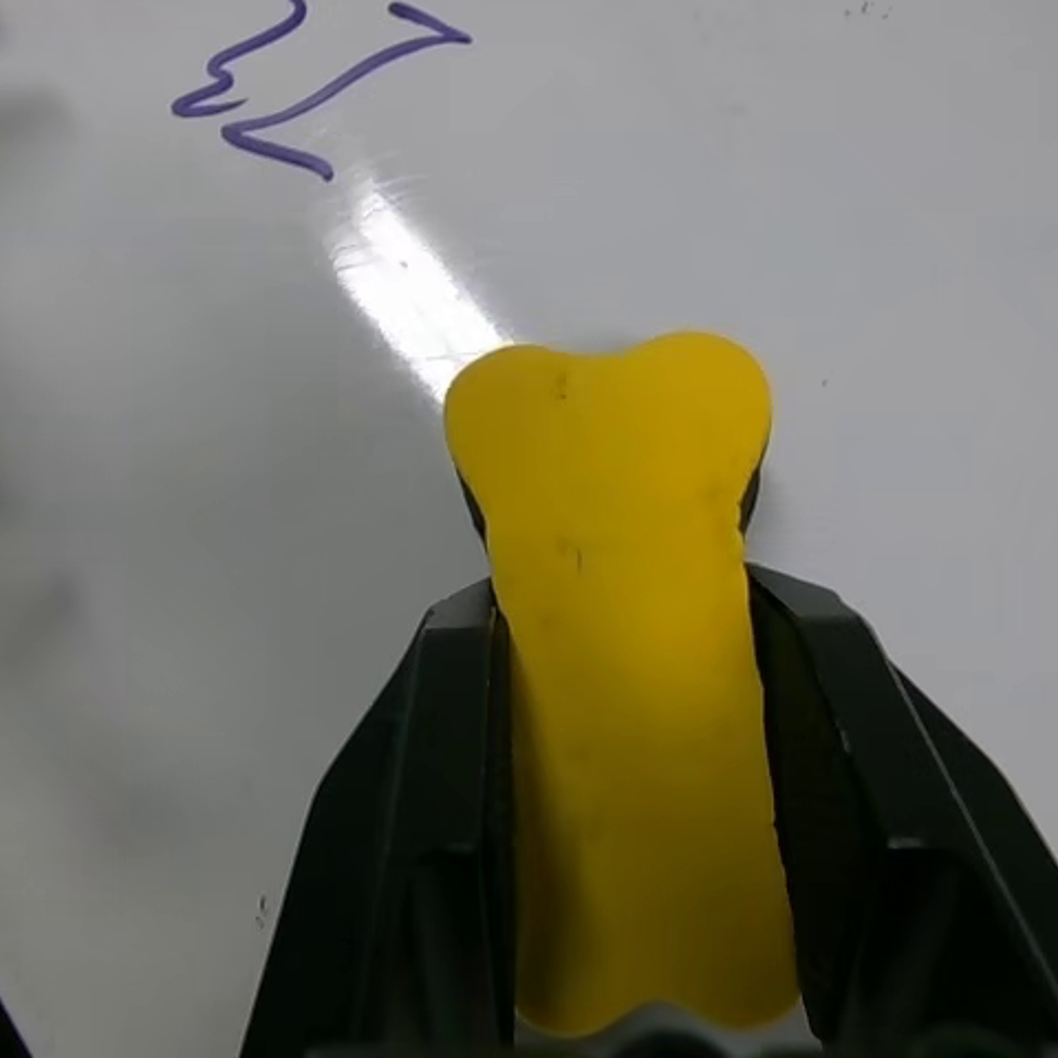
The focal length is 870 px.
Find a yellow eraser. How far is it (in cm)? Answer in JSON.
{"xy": [627, 664], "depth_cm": 8.3}
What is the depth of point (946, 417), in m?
0.118
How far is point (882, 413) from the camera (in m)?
0.119
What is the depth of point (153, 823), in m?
0.111
